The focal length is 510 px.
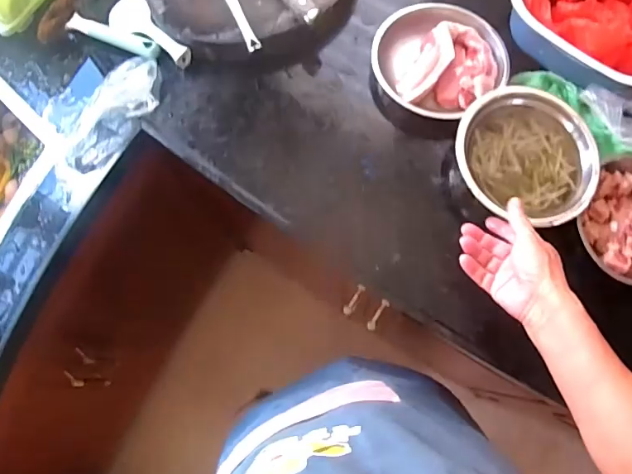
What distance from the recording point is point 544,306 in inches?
17.92

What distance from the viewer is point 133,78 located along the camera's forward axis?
0.69 metres

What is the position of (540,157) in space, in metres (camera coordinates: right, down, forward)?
(0.295, -0.106, 0.622)

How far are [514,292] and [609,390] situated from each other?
14.6 centimetres

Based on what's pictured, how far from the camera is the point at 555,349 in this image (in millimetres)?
445

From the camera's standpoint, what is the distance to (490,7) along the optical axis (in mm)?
799

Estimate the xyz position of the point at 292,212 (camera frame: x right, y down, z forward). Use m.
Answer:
(-0.030, -0.031, 0.653)

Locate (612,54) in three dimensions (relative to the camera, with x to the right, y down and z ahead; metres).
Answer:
(0.384, -0.249, 0.563)

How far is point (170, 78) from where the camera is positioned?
71.6 centimetres

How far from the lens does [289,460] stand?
354 mm

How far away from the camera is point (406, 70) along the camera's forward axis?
26.27 inches

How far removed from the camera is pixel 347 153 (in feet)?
2.14

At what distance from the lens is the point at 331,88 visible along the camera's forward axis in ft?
2.30

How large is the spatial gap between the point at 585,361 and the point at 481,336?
0.19 meters

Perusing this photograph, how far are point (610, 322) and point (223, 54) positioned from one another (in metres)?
0.68
